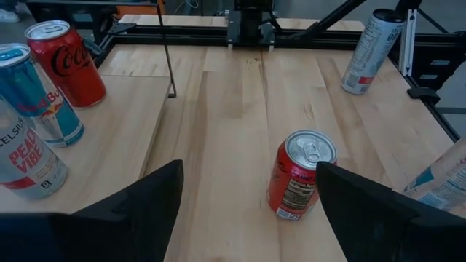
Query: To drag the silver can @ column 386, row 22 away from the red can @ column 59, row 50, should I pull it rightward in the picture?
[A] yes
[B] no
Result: [A] yes
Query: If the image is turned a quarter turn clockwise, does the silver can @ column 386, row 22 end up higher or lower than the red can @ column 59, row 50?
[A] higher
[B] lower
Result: [B] lower
